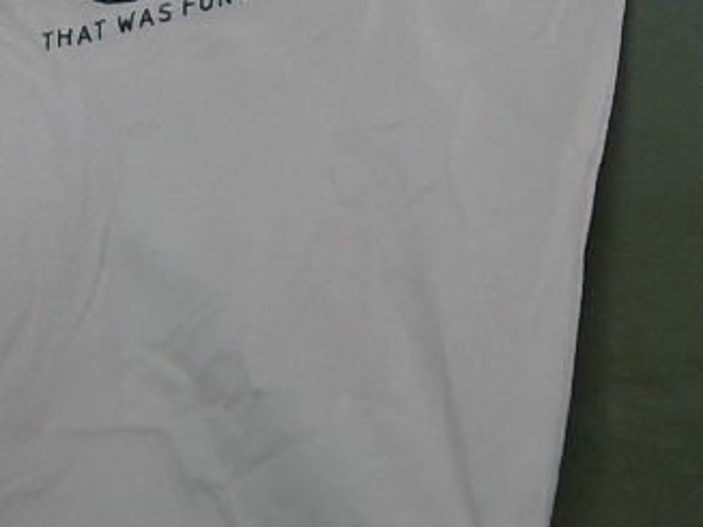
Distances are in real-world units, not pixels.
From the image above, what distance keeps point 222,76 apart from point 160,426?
6.25 inches

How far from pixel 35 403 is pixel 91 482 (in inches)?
1.88

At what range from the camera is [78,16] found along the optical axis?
1.611ft

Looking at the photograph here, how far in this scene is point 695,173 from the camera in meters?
0.413

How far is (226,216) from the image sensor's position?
445 millimetres

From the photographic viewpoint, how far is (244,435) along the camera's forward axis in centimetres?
41.9

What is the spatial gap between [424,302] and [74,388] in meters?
0.164

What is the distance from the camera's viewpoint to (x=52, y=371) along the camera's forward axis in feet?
1.522

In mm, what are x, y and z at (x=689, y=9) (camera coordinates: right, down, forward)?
(144, -108, 408)

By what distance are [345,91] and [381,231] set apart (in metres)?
0.068

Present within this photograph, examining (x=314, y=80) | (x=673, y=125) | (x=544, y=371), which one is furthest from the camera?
(x=314, y=80)

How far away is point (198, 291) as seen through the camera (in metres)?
0.440

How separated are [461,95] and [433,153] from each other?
1.16 inches

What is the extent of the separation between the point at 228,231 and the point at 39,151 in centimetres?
11.3

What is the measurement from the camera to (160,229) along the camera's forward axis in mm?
455

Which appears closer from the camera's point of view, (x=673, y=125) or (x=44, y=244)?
(x=673, y=125)

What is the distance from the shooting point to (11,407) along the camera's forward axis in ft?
1.527

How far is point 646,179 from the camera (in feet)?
1.374

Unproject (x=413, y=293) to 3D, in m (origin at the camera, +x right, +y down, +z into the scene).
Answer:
(0.025, 0.012, 0.408)

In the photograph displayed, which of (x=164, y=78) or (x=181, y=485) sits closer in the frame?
(x=181, y=485)

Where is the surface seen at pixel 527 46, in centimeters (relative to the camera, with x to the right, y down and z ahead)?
(7.7, -9.5, 42.4)

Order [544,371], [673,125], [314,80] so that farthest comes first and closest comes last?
[314,80] → [673,125] → [544,371]

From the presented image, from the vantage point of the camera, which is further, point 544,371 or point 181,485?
point 181,485
